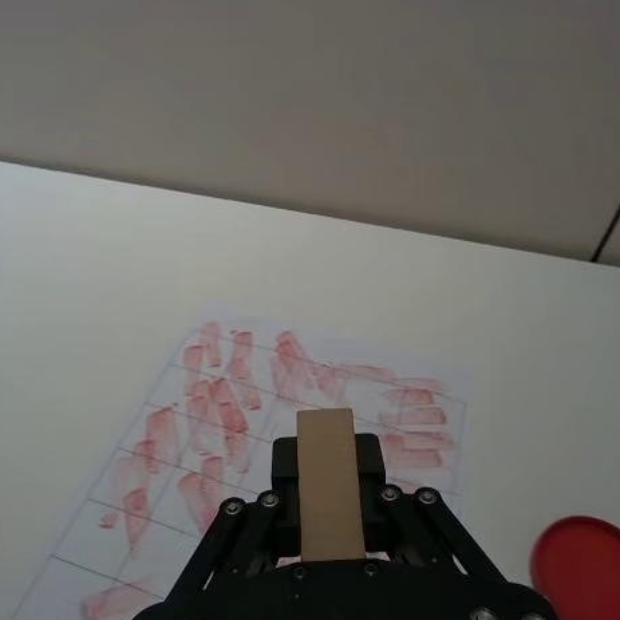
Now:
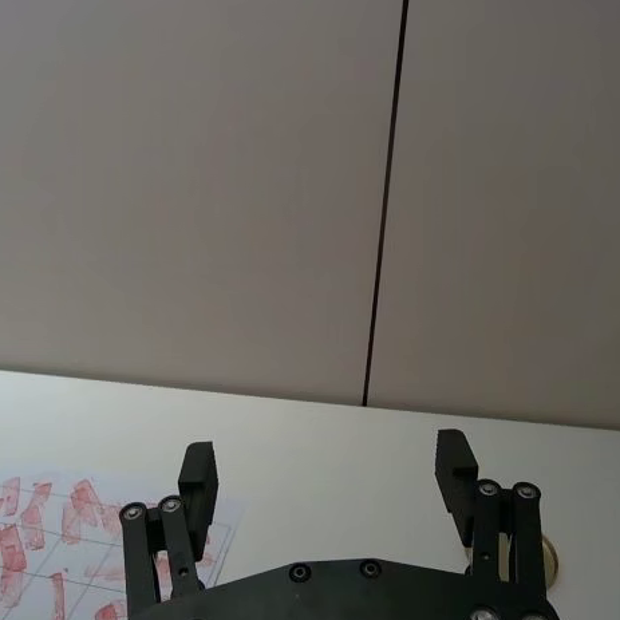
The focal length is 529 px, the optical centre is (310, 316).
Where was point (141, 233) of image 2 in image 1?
[352, 15]
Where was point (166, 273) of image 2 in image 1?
[377, 75]
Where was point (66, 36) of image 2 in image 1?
out of view
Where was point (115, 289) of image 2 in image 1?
[305, 95]
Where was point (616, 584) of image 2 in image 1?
out of view
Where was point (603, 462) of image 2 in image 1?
out of view
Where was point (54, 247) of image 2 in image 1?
[231, 32]
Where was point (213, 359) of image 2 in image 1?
[414, 191]
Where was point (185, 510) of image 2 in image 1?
on the gripper
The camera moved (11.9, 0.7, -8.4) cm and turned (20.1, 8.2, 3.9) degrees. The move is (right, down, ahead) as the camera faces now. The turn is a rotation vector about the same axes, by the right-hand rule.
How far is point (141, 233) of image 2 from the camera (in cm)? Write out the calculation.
Same point in image 1: (352, 15)
Lens distortion: small
Corrected for the turn = (352, 15) rotated by (-20.1, -8.2, -3.9) degrees = (263, 228)
Shift in x = 263 - 141 = 122 px
Pixels from centre = 263 - 310 = -47 px
Depth = (focal length * move right - pixels from centre * move ahead) / shift = (529 * 11.9 - (-47) * (-8.4)) / 122 = (6295.1 - 394.8) / 122 = 5900.3 / 122 = 48.4 cm
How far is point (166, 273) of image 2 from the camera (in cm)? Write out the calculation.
Same point in image 1: (377, 75)
Lens distortion: small
Corrected for the turn = (377, 75) rotated by (-20.1, -8.2, -3.9) degrees = (289, 275)
Shift in x = 289 - 166 = 123 px
Pixels from centre = 289 - 310 = -21 px
Depth = (focal length * move right - pixels from centre * move ahead) / shift = (529 * 11.9 - (-21) * (-8.4)) / 123 = (6295.1 - 176.4) / 123 = 6118.7 / 123 = 49.7 cm
